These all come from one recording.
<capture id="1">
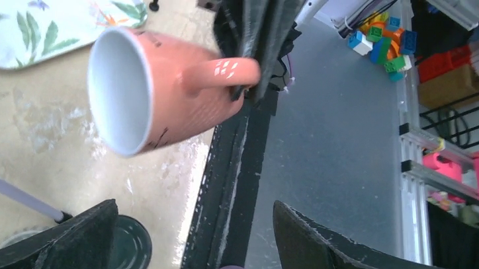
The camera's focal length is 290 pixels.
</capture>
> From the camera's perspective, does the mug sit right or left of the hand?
Left
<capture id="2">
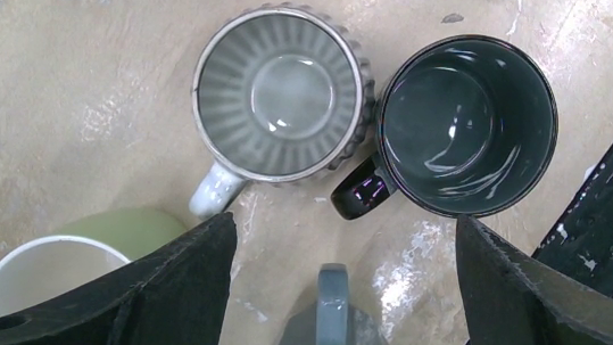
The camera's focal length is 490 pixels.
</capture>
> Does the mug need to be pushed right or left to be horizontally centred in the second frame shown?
Left
